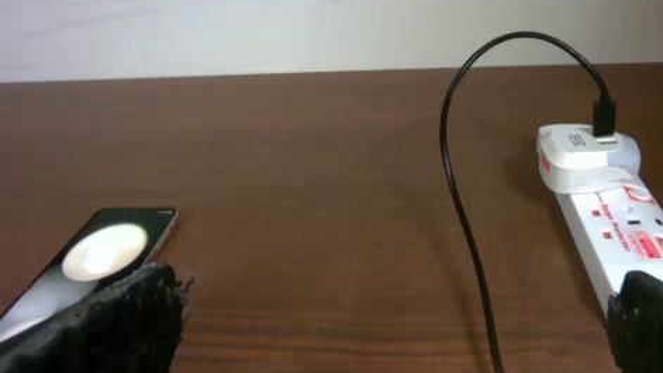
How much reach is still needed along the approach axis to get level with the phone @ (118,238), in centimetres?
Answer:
20.6 cm.
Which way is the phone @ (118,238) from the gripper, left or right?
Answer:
Left.
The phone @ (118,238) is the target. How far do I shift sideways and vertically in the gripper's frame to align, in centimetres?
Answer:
21.8 cm to the left and 15.4 cm down.
